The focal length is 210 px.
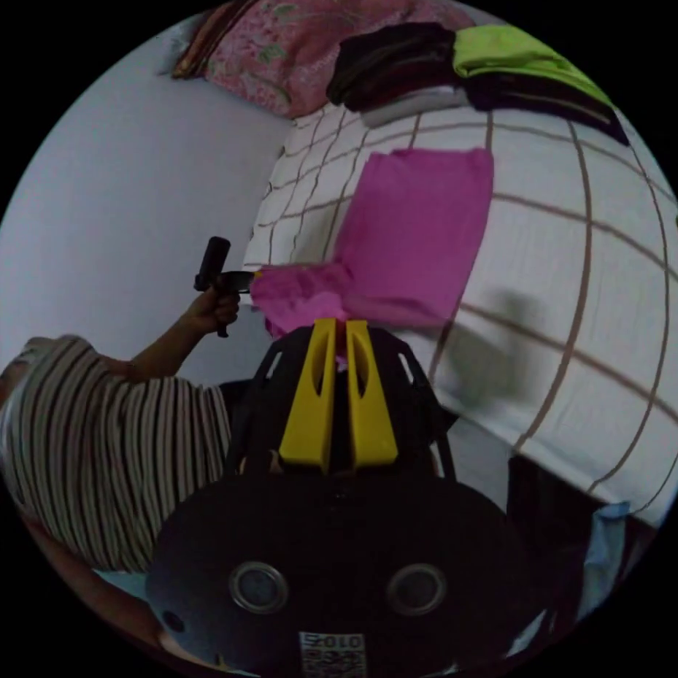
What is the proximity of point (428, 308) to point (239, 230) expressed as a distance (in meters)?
1.158

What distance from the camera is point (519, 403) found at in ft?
0.846

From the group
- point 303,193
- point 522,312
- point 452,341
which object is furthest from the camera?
point 303,193

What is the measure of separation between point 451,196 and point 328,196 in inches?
19.12

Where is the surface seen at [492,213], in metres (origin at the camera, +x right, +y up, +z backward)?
(0.293, 0.247, -0.286)

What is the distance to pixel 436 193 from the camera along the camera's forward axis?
35.0cm

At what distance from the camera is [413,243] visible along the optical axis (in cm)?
40.0

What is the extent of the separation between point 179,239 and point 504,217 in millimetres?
1315

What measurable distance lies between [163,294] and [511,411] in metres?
1.437

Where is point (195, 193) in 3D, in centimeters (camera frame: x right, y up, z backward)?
(-76.9, 78.2, -78.4)

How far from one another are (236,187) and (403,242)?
3.626 ft

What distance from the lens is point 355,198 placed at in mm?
501

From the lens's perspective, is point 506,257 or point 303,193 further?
point 303,193

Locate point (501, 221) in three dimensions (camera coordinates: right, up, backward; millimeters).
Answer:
(301, 226, -277)

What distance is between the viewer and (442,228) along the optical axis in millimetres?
353

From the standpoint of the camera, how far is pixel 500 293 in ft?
0.963

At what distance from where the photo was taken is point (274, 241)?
0.932m

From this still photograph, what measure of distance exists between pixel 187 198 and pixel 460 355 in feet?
4.452

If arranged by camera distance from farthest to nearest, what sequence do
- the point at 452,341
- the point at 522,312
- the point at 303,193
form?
the point at 303,193 > the point at 452,341 > the point at 522,312

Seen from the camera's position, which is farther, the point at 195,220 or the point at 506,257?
the point at 195,220

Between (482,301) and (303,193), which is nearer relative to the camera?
(482,301)

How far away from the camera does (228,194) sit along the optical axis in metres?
0.910

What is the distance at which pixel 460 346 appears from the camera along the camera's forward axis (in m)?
0.347
